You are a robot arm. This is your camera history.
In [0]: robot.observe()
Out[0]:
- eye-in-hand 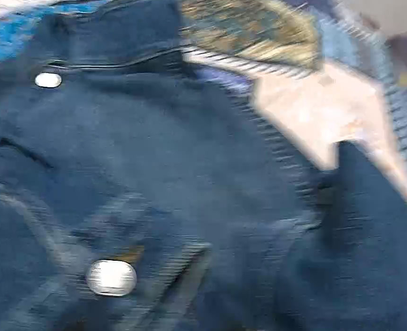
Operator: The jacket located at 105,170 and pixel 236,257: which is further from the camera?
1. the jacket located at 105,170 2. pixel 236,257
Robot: 1
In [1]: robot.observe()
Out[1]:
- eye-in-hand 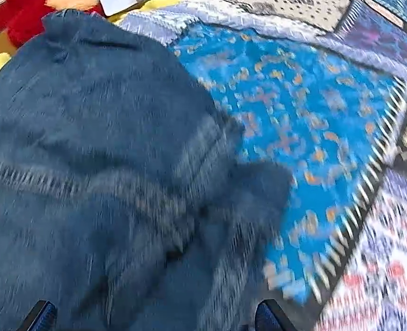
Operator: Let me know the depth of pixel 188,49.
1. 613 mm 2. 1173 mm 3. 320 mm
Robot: 3
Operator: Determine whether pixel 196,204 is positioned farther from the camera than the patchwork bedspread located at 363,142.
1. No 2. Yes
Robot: 1
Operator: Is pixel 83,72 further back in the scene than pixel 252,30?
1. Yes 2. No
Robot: 2
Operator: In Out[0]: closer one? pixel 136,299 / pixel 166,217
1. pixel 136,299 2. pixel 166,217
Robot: 1
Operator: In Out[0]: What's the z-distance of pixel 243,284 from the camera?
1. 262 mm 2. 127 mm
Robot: 2
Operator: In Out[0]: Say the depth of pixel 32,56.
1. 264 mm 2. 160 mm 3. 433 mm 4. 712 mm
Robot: 1
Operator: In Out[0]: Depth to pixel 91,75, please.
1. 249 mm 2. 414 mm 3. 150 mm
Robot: 1
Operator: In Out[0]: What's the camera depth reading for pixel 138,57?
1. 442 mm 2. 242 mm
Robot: 2
